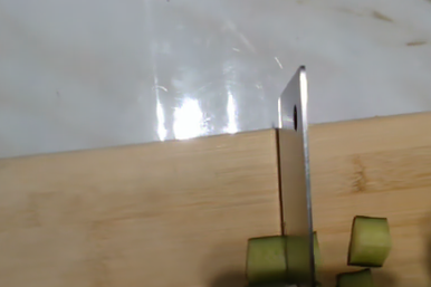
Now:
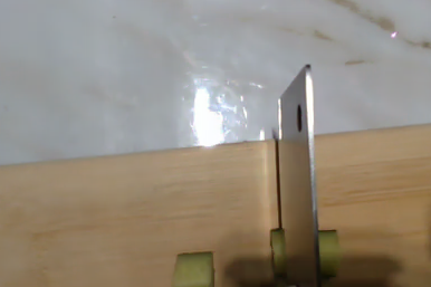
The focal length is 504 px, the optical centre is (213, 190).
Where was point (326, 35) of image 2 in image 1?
[385, 16]
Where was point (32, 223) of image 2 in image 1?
[91, 212]
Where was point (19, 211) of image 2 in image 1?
[77, 199]
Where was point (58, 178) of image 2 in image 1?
[117, 164]
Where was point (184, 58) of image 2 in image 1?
[240, 42]
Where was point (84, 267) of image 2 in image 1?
[144, 256]
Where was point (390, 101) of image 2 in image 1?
out of view
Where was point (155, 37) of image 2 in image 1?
[211, 21]
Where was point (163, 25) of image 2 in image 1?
[218, 8]
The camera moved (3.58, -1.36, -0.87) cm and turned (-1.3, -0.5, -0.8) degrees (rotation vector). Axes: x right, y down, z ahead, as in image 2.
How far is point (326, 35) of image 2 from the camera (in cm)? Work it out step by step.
In image 1: (385, 16)
Lens distortion: small
Without the rotation = (385, 16) rotated by (1.3, 0.5, 0.8) degrees = (394, 5)
Disparity in x = 394 − 326 = 68 px
Pixels from centre = 394 − 213 = 181 px
Depth = (focal length × move right − pixels from centre × move ahead) ÷ disparity = (504 × 3.58 − 181 × (-0.87)) ÷ 68 = (1804.32 − (-157.47)) ÷ 68 = 1961.79 ÷ 68 = 28.8 cm
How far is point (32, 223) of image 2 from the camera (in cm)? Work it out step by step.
In image 1: (91, 212)
Lens distortion: small
Without the rotation = (91, 212) rotated by (1.3, 0.5, 0.8) degrees = (96, 199)
Disparity in x = 96 − 32 = 64 px
Pixels from centre = 96 − 213 = -117 px
Depth = (focal length × move right − pixels from centre × move ahead) ÷ disparity = (504 × 3.58 − (-117) × (-0.87)) ÷ 64 = (1804.32 − 101.79) ÷ 64 = 1702.53 ÷ 64 = 26.6 cm
